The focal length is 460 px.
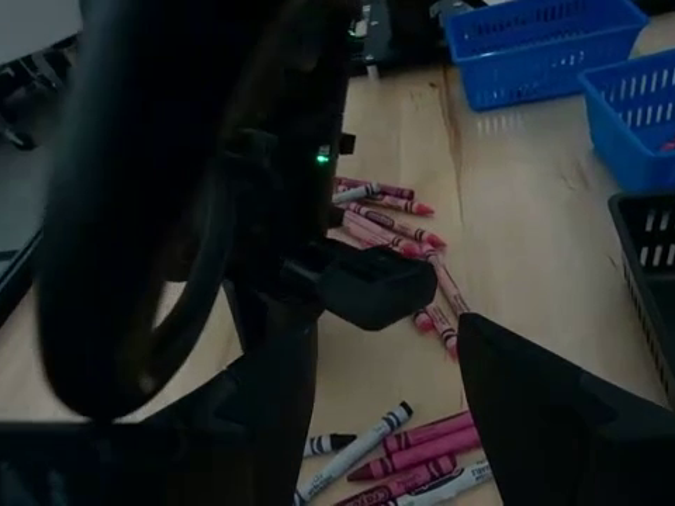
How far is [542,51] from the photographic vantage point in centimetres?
37.1

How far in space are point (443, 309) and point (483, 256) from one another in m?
0.05

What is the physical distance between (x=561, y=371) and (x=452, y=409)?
17.6 cm

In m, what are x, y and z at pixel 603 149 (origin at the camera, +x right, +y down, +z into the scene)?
(0.192, -0.075, 0.321)

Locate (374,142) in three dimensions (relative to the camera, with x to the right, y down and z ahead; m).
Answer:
(0.036, -0.106, 0.438)

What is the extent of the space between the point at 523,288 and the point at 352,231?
0.13 m

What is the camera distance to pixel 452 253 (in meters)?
0.31

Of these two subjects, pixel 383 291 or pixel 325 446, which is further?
pixel 325 446

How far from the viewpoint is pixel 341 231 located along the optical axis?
1.170ft

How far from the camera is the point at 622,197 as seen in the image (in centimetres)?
23.3

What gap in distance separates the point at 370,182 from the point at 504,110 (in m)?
0.16

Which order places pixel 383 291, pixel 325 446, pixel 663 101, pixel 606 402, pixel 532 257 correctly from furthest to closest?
pixel 663 101 → pixel 532 257 → pixel 325 446 → pixel 383 291 → pixel 606 402

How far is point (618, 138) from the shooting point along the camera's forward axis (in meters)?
0.28

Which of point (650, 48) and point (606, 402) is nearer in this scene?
point (606, 402)

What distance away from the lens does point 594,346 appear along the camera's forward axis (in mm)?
238

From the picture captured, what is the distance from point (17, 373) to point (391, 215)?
12.12 inches

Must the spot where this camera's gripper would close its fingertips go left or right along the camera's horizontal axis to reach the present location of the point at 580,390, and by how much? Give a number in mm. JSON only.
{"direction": "right", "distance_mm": 23}

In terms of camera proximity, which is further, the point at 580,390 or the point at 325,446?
the point at 325,446

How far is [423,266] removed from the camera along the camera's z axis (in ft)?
0.68

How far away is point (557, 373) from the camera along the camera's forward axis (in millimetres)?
72

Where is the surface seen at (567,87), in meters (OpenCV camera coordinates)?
(0.202, -0.145, 0.392)

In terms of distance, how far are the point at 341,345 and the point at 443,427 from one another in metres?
0.08

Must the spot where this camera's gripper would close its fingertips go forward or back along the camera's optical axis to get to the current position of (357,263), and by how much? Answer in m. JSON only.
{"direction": "forward", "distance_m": 0.092}

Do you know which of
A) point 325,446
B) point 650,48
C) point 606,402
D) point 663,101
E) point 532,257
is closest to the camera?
point 606,402

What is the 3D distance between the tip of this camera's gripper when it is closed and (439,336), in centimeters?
16.9

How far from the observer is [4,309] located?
1.311ft

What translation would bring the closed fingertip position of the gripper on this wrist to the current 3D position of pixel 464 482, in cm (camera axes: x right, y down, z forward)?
(4.5, 8.5, 9.6)
